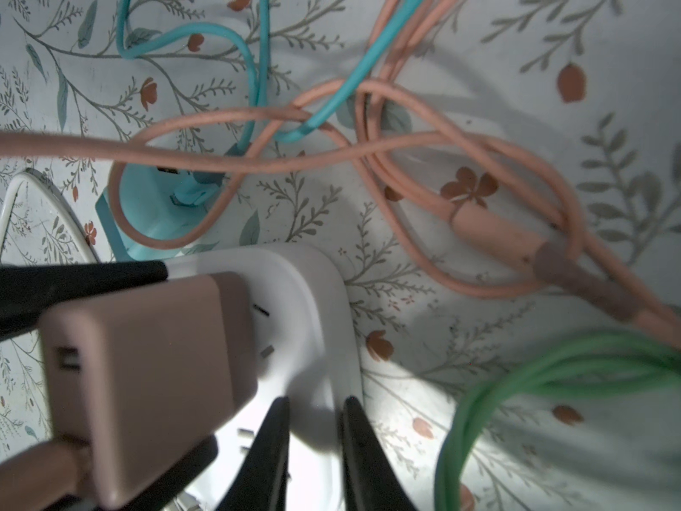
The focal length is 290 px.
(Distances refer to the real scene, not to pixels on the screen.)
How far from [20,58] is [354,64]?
0.289 m

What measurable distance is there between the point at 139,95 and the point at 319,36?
0.116 meters

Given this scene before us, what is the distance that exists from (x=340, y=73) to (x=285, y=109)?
1.44 inches

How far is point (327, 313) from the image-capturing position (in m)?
0.095

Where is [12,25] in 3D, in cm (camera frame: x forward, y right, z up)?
(20.4, -26.3, 17.3)

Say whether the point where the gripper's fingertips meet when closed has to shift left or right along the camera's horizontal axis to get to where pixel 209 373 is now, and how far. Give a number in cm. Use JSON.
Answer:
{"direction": "left", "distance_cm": 2.6}

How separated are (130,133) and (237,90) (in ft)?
0.276

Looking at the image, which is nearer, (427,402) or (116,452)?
(116,452)

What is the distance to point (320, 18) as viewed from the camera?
4.30 inches

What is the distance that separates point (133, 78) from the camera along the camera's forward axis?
15.5 centimetres

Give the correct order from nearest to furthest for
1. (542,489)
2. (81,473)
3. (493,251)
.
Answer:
(81,473) → (493,251) → (542,489)

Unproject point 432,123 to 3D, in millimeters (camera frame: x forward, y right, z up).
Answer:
(80, 25, 34)

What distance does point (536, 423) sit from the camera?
0.317ft

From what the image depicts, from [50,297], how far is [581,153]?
0.139 meters

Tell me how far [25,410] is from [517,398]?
42.2 centimetres

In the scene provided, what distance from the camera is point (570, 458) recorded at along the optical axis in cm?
9.4

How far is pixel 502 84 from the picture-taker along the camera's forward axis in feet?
0.296

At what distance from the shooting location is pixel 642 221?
0.270ft

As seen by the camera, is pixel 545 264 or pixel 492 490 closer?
pixel 545 264

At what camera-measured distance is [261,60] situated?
0.118 metres

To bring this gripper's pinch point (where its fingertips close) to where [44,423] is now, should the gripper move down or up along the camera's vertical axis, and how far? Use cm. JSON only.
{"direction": "down", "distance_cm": 10.0}

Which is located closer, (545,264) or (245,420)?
(545,264)

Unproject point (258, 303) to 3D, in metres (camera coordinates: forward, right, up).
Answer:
(0.095, -0.028, -0.015)

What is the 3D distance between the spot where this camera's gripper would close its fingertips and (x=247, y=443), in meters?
0.032

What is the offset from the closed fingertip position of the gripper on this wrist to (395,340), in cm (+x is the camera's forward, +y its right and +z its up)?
(1.7, 2.9, 1.8)

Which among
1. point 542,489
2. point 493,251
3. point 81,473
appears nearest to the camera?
point 81,473

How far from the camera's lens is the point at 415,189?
0.089m
